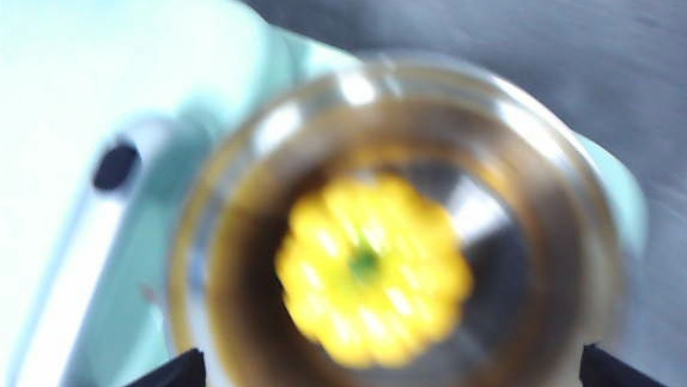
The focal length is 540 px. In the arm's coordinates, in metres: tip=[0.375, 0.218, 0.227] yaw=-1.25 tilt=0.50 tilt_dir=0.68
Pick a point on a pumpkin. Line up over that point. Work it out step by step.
Pumpkin: pixel (372, 268)
Going straight down, the gripper lands at: (433, 336)
Gap right in the picture ≈ -0.024 m
Gap up in the picture ≈ 0.025 m
Picture right, in the arm's axes = (cos(yaw), sin(yaw)) = (cos(-1.25), sin(-1.25)) = (0.315, -0.949)
Picture up, in the arm's axes = (-sin(yaw), cos(yaw)) = (0.949, 0.315)
Move = gap right × picture right + gap up × picture up = -0.024 × (0.315, -0.949) + 0.025 × (0.949, 0.315) = (0.016, 0.031) m
New position = tip + move = (0.375, 0.218) + (0.016, 0.031) = (0.391, 0.249) m
Distance to move = √(0.016² + 0.031²) = 0.035 m
Lined up already (within 0.02 m)? 0.035 ≥ 0.02, so no
